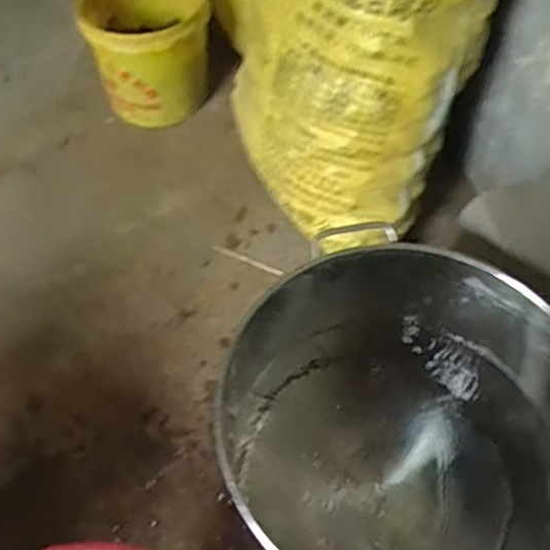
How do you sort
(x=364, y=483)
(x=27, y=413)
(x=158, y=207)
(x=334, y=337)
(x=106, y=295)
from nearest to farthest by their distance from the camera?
1. (x=364, y=483)
2. (x=334, y=337)
3. (x=27, y=413)
4. (x=106, y=295)
5. (x=158, y=207)

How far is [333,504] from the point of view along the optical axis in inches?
32.33

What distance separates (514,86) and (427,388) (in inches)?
23.43

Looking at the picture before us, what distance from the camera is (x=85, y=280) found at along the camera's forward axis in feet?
4.21

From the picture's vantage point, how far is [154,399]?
1143 millimetres

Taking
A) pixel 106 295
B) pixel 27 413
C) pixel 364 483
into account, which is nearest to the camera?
pixel 364 483

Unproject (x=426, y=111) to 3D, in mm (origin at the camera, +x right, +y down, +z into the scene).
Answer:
(245, -264, 1081)

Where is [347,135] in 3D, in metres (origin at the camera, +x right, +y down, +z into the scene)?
(0.118, -0.227, 1.087)

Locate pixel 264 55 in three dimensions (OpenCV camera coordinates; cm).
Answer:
(-1.8, -36.8, 111.5)

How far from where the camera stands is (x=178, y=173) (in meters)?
1.41

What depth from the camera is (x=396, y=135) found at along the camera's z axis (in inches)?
42.41

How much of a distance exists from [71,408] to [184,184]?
51.4 cm

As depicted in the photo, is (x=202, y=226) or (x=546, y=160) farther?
(x=202, y=226)

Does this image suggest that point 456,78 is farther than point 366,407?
Yes

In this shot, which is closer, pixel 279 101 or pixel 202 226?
pixel 279 101

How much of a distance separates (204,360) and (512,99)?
719 mm

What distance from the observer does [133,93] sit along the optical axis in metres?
1.44

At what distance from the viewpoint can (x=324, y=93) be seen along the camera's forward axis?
3.483ft

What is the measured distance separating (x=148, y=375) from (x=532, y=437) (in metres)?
0.63

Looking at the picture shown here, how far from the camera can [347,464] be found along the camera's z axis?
0.89 m

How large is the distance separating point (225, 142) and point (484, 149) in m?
0.53

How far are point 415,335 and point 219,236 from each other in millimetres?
512

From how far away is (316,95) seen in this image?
1.07 m
